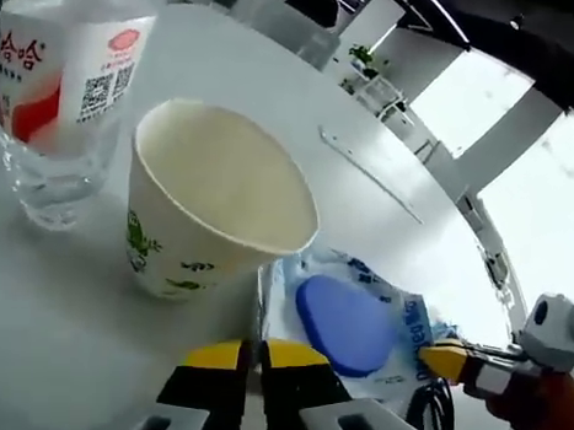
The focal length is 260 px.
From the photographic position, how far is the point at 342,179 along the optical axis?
337mm

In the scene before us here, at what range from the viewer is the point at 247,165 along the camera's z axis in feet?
0.367

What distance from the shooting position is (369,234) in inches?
11.76

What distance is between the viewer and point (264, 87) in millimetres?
378

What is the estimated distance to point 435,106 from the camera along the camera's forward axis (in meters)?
3.275

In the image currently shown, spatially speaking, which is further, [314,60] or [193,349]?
[314,60]

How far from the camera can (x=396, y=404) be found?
169 millimetres

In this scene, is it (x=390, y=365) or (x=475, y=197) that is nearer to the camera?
(x=390, y=365)

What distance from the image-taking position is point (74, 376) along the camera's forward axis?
6.6 centimetres

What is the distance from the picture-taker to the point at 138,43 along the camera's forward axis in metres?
0.062

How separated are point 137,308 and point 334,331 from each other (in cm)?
12.5

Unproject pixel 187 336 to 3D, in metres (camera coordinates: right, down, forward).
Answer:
(-0.049, 0.061, 0.115)

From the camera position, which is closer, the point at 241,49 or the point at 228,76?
the point at 228,76

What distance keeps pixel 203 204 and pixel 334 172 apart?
9.61 inches

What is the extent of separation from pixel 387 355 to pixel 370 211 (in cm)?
19.9

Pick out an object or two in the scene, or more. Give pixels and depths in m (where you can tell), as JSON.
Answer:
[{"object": "thin flat strip", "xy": [370, 173], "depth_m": 0.433}, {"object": "water bottle", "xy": [68, 81]}, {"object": "blue oval lid", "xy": [347, 324], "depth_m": 0.174}, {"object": "paper cup", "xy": [212, 210], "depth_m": 0.124}]

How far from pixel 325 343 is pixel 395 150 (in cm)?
73.2

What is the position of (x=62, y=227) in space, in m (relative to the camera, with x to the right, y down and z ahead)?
(-0.116, 0.005, 0.097)
